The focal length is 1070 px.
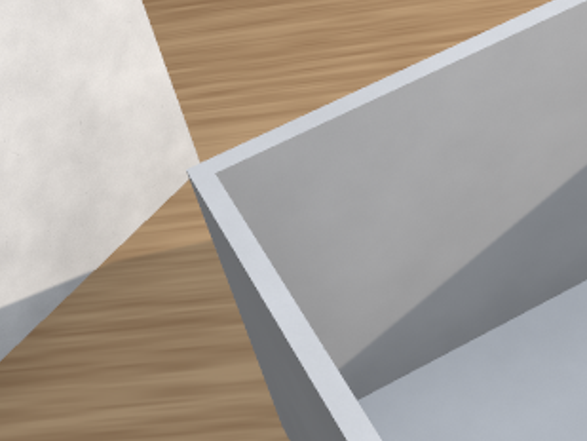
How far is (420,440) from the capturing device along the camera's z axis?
1.576 feet

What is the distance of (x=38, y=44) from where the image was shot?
0.507 metres

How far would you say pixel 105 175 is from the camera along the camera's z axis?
22.60 inches

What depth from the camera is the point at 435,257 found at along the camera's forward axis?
0.459 meters

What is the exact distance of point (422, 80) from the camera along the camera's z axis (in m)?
0.391

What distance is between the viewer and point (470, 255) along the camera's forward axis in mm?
469

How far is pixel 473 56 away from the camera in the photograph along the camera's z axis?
394 mm

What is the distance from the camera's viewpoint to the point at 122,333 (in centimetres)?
56.0
